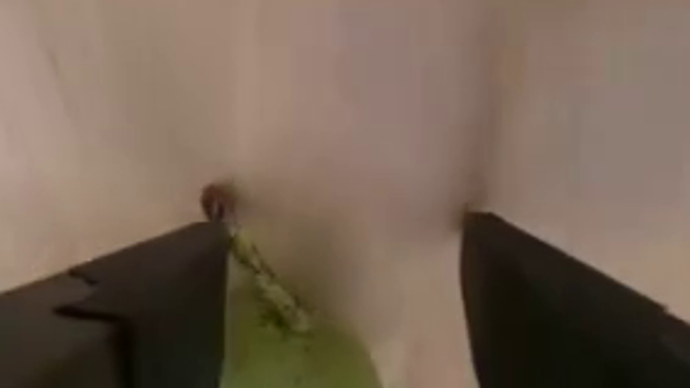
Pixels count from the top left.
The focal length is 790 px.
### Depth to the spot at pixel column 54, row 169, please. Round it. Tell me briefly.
Somewhere near 10 centimeters.

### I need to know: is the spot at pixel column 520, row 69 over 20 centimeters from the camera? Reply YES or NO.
NO

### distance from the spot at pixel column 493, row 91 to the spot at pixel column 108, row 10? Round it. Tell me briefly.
About 4 centimeters.

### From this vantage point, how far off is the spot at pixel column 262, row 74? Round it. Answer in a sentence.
It's 9 centimeters away.

